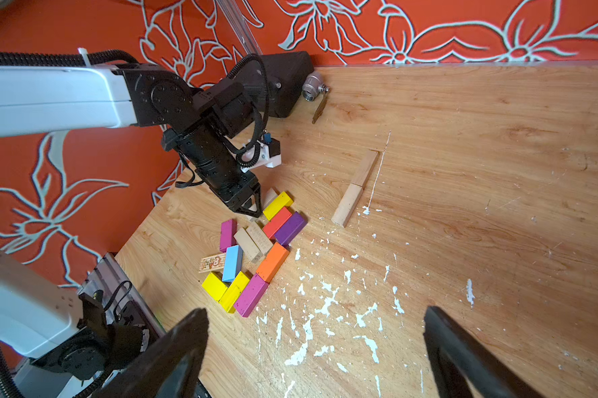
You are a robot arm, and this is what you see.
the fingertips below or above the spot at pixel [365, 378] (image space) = Above.
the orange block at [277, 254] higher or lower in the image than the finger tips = Higher.
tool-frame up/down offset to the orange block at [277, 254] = Down by 7.3 inches.
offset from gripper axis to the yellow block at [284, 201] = Left by 2.7 inches, down by 5.2 inches.
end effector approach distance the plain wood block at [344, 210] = 11.0 inches.
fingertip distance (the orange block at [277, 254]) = 12.5 inches.
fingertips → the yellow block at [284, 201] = 14.5 inches.
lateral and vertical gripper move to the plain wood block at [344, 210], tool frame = Right by 1.8 inches, down by 4.7 inches.
